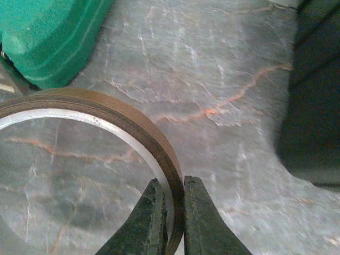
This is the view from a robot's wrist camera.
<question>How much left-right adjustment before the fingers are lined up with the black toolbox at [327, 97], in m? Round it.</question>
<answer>Right: 0.08 meters</answer>
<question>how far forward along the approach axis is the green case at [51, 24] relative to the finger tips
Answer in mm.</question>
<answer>55 millimeters</answer>
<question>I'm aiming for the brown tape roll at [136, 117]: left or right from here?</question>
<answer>Left</answer>
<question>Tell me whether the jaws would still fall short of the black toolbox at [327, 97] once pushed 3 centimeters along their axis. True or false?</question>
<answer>True</answer>
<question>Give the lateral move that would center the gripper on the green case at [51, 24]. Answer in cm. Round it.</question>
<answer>Left: 7 centimeters</answer>
